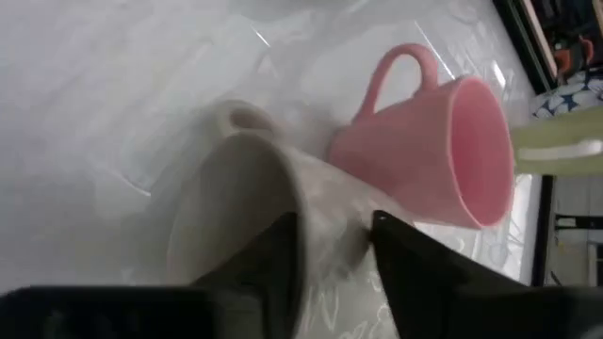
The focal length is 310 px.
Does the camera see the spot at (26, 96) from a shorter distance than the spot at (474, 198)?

Yep

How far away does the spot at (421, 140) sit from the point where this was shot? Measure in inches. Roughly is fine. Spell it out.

Six inches

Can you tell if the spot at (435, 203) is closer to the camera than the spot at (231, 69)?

Yep

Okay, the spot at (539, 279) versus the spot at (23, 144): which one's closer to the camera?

The spot at (23, 144)

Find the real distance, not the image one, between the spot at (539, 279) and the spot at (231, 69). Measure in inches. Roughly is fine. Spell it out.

Twenty-one inches

